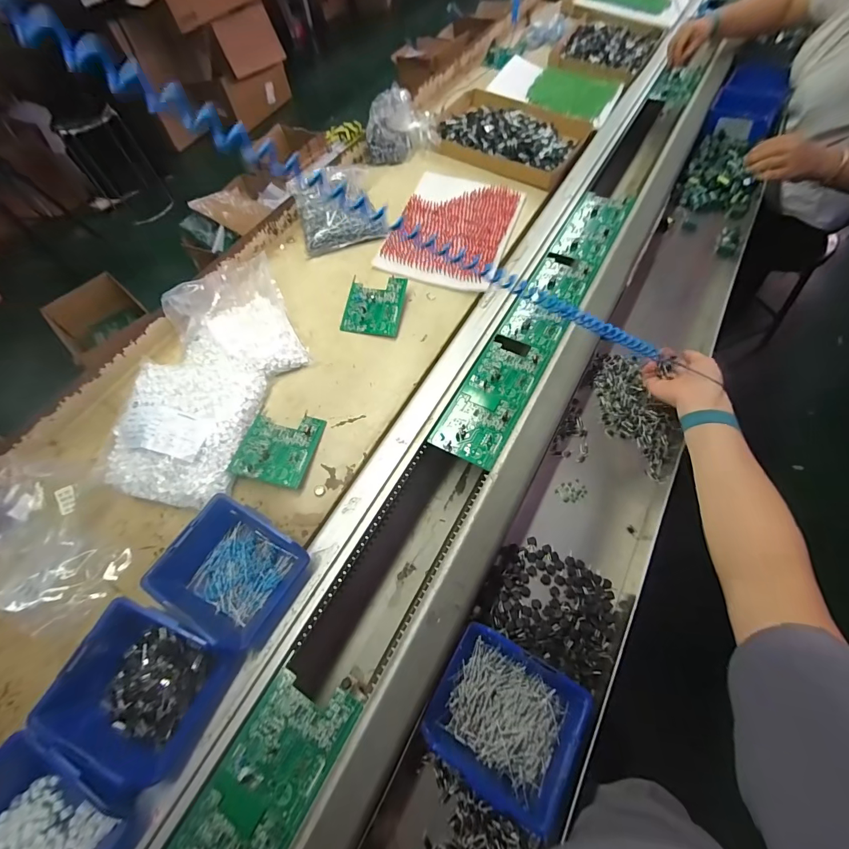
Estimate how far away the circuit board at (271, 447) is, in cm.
52.8
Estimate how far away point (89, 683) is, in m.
0.354
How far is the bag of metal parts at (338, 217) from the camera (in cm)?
72.5
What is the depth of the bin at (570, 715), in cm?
38.2
